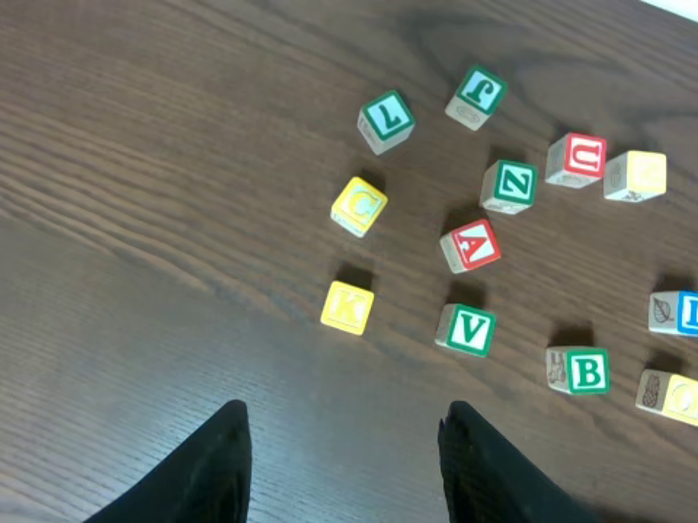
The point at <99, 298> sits 33.9 cm from the camera.
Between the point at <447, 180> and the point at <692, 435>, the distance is 26.9 cm.
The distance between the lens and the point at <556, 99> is 38.2 cm.
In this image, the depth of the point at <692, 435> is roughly 35.9 cm.
